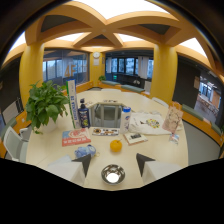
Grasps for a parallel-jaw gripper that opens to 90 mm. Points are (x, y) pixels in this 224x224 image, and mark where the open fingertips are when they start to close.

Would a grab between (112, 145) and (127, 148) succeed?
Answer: No

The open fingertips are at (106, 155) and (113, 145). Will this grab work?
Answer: No

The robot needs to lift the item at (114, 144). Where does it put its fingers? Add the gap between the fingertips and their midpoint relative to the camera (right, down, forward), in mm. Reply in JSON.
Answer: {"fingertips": [[108, 146], [123, 144]], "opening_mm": 87, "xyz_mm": [24, 195, 492]}

